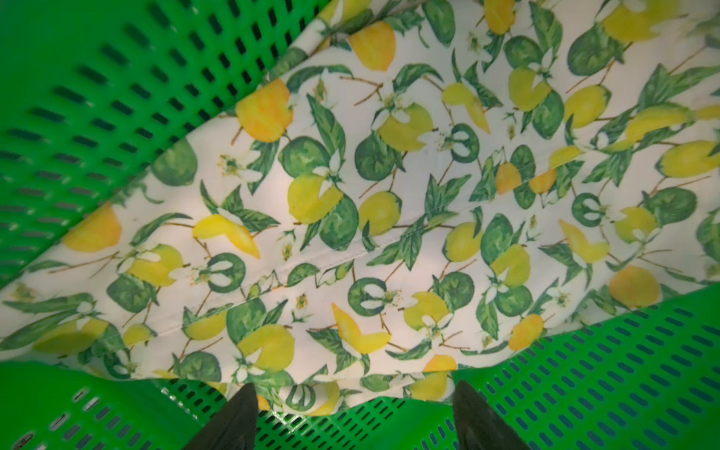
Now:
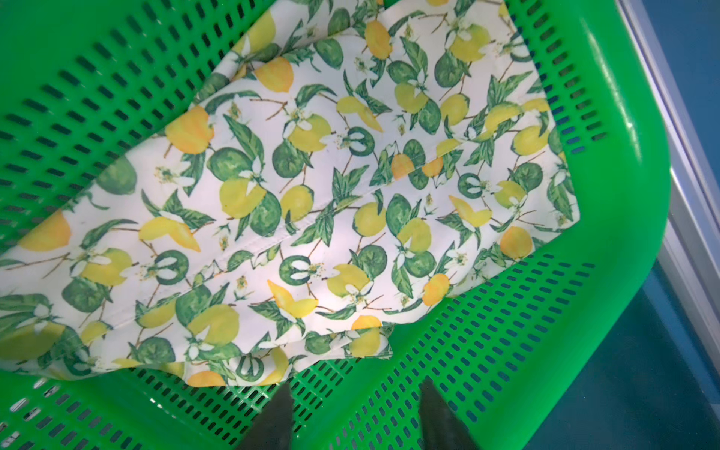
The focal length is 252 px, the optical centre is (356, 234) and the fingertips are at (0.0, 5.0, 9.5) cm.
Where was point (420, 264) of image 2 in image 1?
[513, 300]
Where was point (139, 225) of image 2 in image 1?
[194, 221]
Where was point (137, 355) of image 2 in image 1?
[179, 369]
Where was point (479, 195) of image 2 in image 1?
[597, 222]
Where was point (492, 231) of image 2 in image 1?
[607, 269]
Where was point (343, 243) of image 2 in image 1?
[427, 267]
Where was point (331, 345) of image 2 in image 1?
[391, 384]
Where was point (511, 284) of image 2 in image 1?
[620, 339]
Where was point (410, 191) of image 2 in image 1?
[514, 211]
